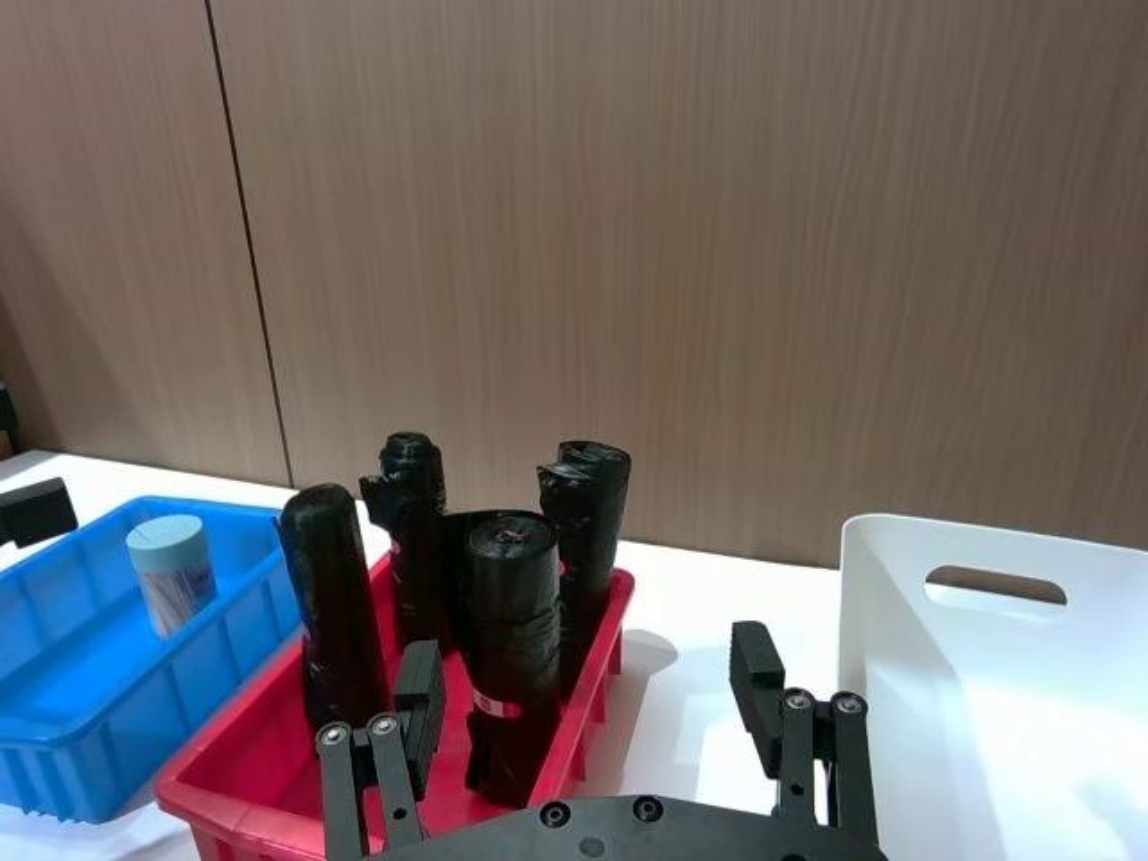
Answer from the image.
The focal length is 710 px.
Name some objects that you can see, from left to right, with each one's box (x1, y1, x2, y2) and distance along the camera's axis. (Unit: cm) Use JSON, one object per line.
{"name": "blue plastic bin", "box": [0, 497, 300, 823], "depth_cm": 36.3}
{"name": "plastic container", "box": [126, 515, 217, 637], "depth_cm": 48.9}
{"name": "red plastic bin", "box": [156, 556, 633, 861], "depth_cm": 36.3}
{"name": "black plastic bag roll", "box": [278, 484, 389, 732], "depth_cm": 36.1}
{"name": "black plastic bag roll", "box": [361, 432, 452, 653], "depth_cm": 44.9}
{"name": "black plastic bag roll", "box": [454, 511, 561, 807], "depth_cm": 33.9}
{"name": "black plastic bag roll", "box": [538, 441, 631, 696], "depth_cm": 42.2}
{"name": "plastic container", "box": [839, 515, 1148, 861], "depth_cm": 45.1}

